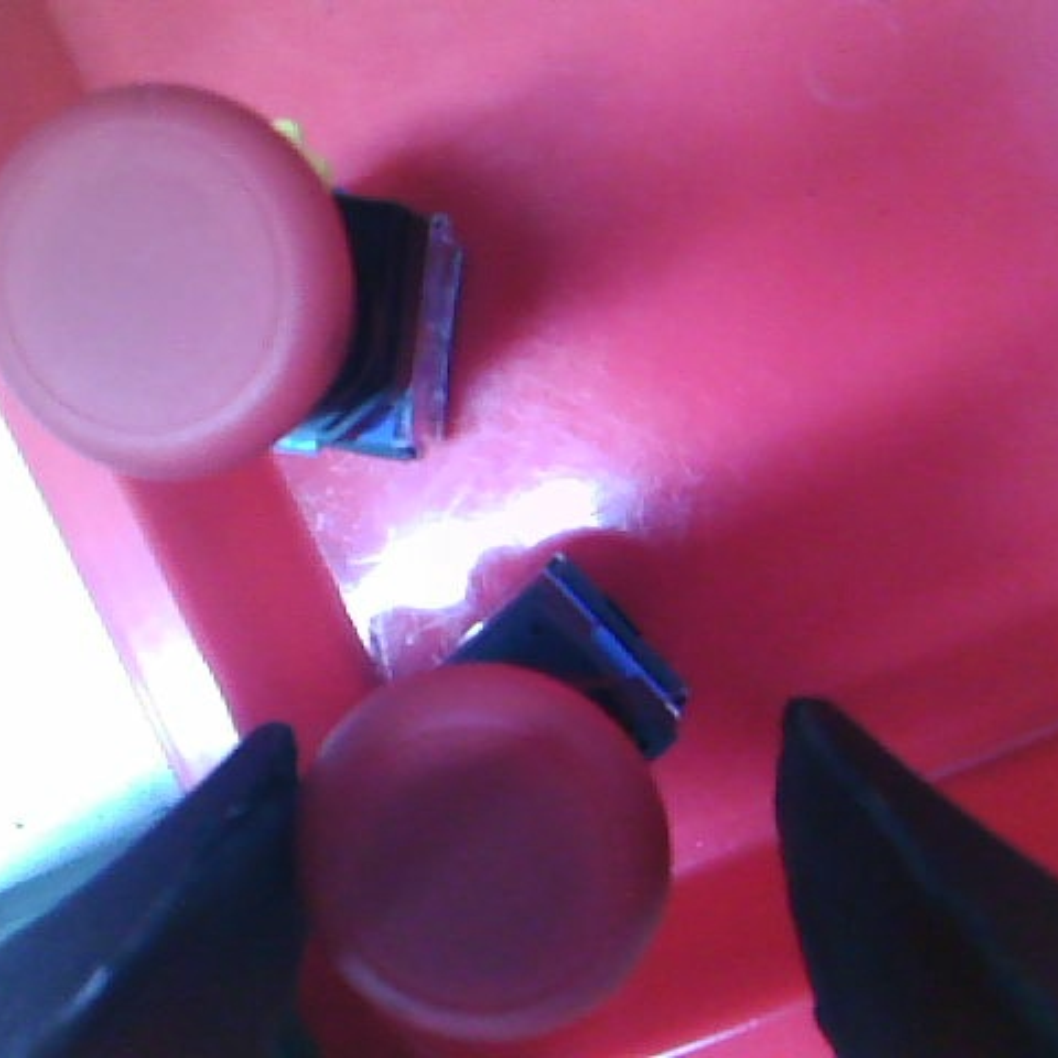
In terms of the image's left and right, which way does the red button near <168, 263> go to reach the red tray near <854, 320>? right
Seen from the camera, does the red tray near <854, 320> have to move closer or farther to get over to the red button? closer
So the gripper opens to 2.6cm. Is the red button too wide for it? yes
